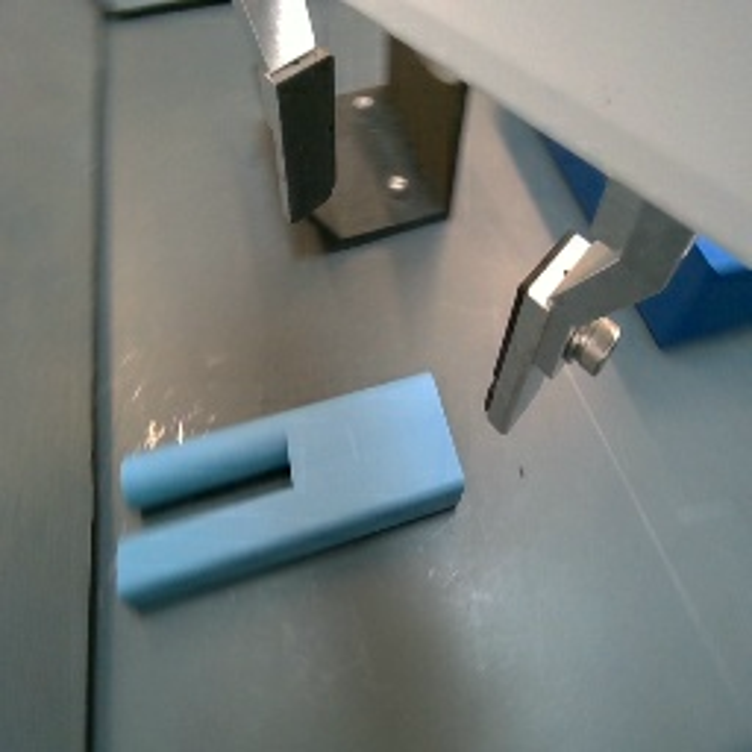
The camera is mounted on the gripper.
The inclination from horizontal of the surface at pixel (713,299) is 90 degrees.
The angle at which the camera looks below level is 55 degrees.
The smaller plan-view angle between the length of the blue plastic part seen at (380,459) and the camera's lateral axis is 15 degrees.
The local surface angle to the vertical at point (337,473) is 89 degrees.
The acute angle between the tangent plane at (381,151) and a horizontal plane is 1 degree.
